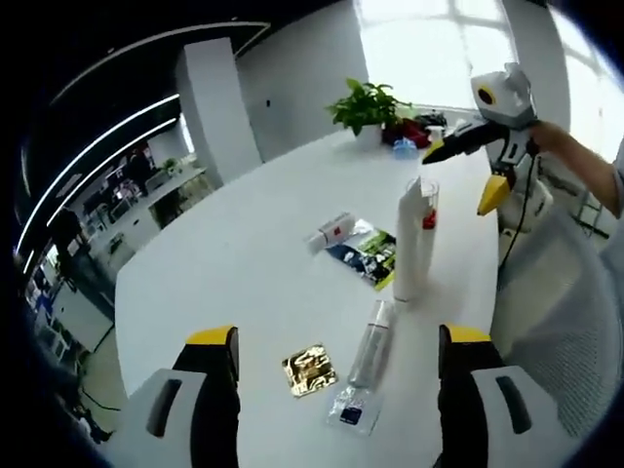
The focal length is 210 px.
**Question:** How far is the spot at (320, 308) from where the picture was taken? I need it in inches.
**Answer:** Roughly 12.3 in

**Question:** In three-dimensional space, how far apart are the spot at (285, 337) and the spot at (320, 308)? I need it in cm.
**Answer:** Roughly 7.2 cm

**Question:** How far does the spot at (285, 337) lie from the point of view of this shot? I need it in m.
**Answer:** Roughly 0.280 m

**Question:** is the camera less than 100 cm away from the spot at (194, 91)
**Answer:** No

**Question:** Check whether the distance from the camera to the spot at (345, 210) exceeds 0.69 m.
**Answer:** No

